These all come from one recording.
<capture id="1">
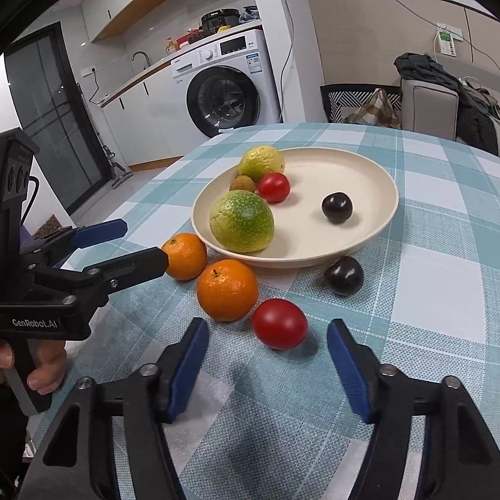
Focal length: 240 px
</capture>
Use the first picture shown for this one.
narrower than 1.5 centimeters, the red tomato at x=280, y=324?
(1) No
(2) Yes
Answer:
(1)
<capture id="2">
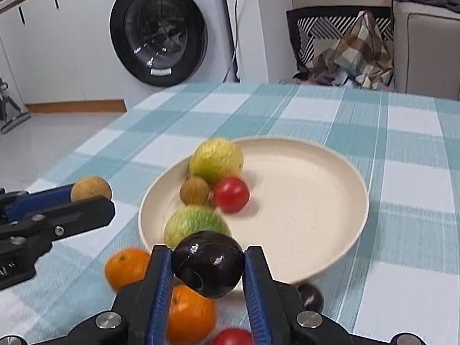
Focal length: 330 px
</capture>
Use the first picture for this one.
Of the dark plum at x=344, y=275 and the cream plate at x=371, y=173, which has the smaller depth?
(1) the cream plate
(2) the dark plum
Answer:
(2)
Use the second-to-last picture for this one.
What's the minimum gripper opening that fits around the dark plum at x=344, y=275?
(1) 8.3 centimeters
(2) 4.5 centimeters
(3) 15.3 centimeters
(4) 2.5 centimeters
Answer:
(4)
